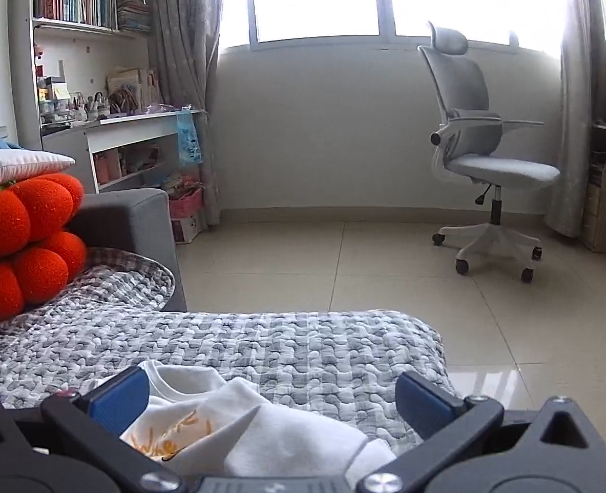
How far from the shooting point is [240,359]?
1.397 ft

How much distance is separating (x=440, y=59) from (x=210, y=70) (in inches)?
49.02

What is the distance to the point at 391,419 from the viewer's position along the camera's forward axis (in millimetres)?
330

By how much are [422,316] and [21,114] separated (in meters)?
1.709

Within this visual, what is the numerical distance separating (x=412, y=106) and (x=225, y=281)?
137.7 centimetres

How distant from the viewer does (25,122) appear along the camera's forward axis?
3.795 ft

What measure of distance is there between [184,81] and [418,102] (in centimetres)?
130.8

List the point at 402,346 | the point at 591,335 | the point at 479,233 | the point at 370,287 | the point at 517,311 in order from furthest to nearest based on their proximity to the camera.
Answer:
1. the point at 479,233
2. the point at 370,287
3. the point at 517,311
4. the point at 591,335
5. the point at 402,346

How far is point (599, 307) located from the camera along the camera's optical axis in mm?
1183

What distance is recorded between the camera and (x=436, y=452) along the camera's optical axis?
0.203 feet

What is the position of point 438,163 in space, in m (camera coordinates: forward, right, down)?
(1.548, 0.586, -0.361)

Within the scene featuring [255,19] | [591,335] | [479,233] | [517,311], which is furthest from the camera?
[255,19]

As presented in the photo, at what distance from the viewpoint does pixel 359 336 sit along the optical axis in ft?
1.523

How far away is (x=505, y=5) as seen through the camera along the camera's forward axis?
5.486 feet

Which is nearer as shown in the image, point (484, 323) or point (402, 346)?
point (402, 346)

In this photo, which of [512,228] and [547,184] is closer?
[547,184]

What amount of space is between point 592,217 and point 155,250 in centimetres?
211.3

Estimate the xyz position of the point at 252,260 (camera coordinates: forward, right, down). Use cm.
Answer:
(178.1, -23.5, 6.6)

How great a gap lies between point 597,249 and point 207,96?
237.8 cm

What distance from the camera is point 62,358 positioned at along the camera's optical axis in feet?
1.378

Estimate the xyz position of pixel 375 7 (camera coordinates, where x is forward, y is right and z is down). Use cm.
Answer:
(182.6, 43.0, -135.2)

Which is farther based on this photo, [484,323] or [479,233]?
[479,233]

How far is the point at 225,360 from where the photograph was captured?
0.427 metres
